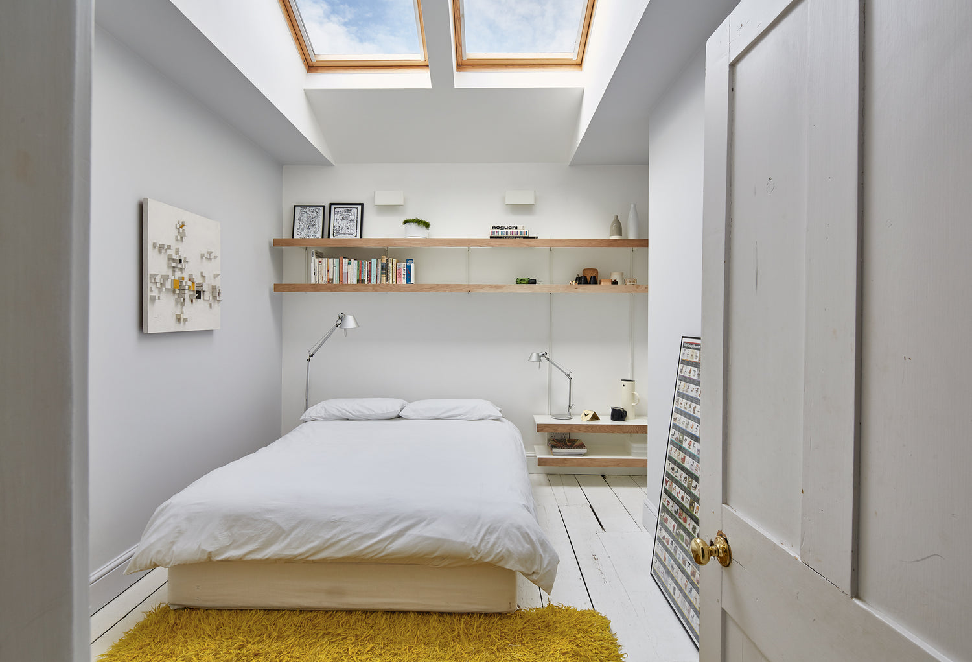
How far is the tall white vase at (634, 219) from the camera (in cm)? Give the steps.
Edge pixels: (633, 203), (633, 238)
Actual size ≈ 25.8 cm
Apparent size = 238 - 203 = 35 px
Focal length ≈ 490 px
Distance = focal length * actual size / apparent size = 490 * 25.8 / 35 = 361.2 cm
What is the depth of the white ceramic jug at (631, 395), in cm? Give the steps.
Edge pixels: (630, 379), (630, 416)
Actual size ≈ 28.5 cm
Apparent size = 416 - 379 = 37 px
Distance = focal length * actual size / apparent size = 490 * 28.5 / 37 = 377.4 cm
